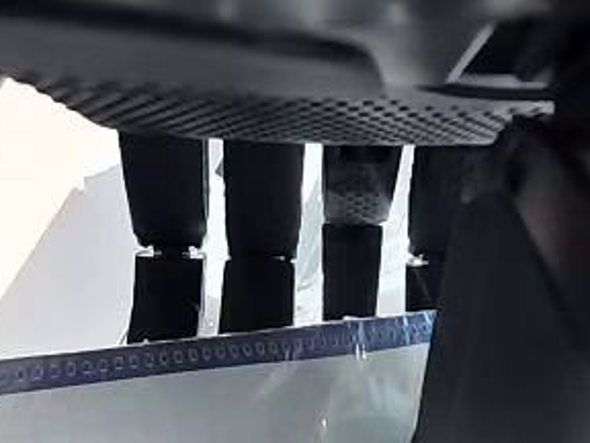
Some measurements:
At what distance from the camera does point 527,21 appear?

5.0 cm

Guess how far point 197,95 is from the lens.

6.8 cm

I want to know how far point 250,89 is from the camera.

6.4 cm

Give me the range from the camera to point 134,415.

8.2 cm

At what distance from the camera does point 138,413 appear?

8.2 cm

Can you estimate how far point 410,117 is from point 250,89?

1.8 cm

